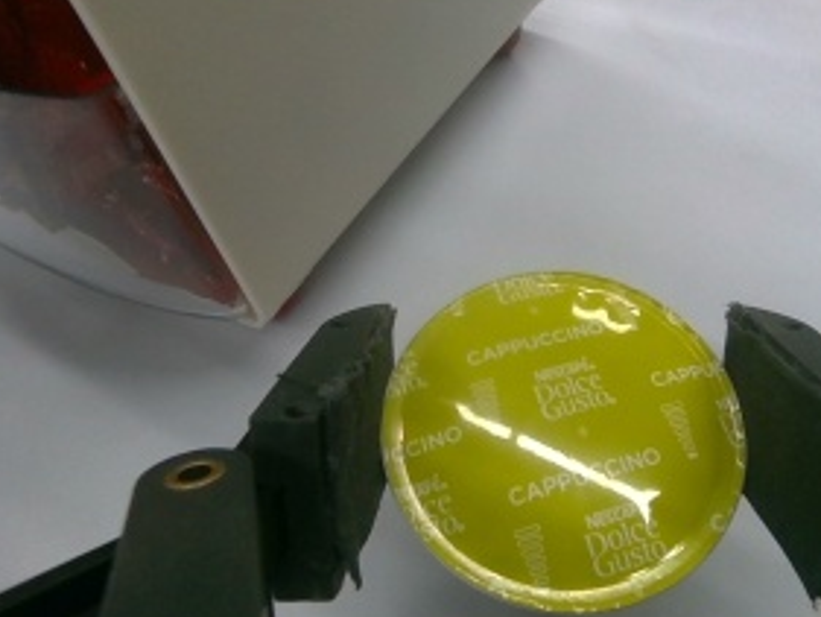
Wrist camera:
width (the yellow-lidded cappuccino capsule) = 4.9 cm
